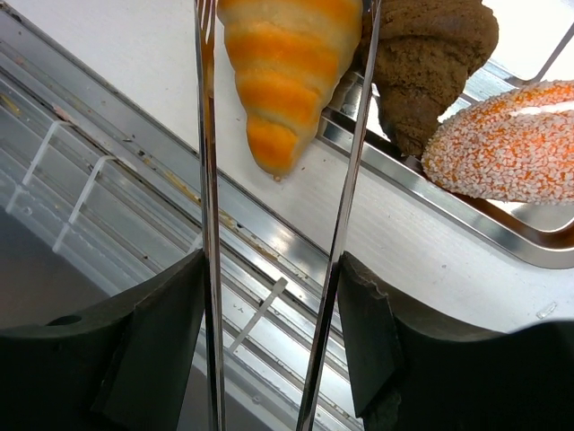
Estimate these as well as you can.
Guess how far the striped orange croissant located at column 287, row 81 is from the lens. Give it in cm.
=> ~18.7 cm
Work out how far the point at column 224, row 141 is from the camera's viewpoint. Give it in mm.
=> ~252 mm
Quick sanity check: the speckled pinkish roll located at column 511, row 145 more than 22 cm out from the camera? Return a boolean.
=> false
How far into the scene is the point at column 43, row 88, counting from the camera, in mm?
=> ~282 mm
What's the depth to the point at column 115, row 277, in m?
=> ~0.285 m
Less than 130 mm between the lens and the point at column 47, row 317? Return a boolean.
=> false
